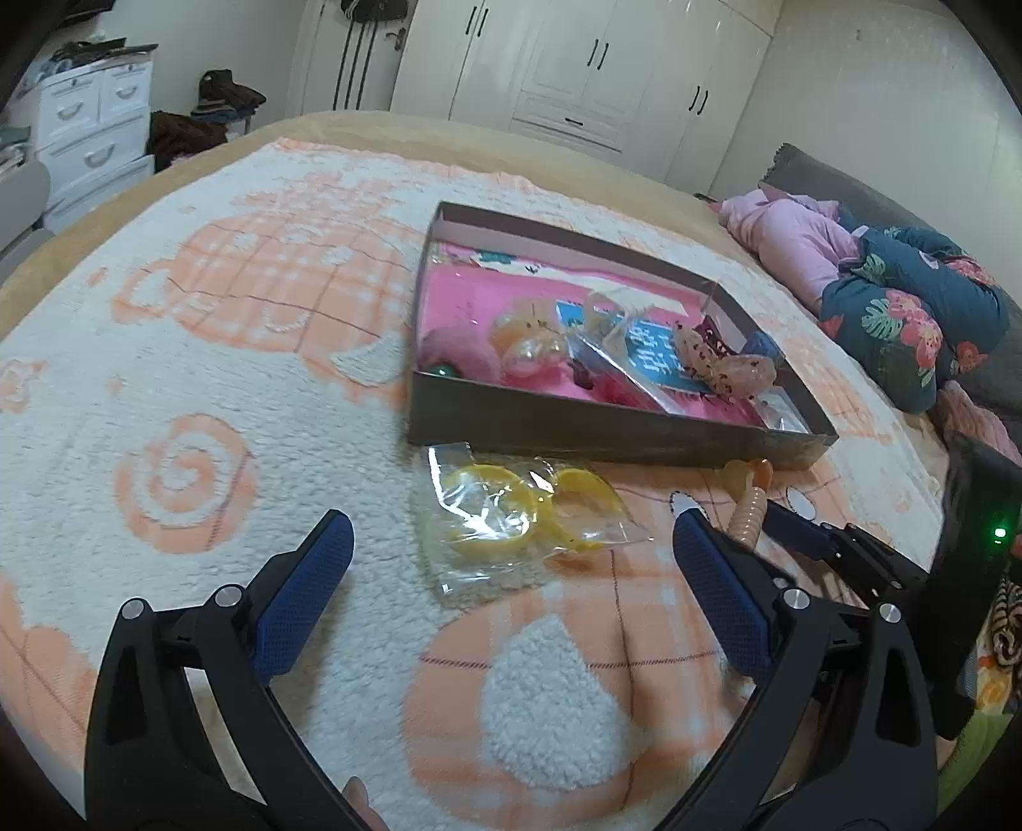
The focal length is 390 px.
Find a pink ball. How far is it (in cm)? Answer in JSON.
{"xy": [463, 347], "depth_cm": 16.9}
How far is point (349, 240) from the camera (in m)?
0.279
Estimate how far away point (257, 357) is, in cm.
17.1
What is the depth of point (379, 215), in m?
0.333
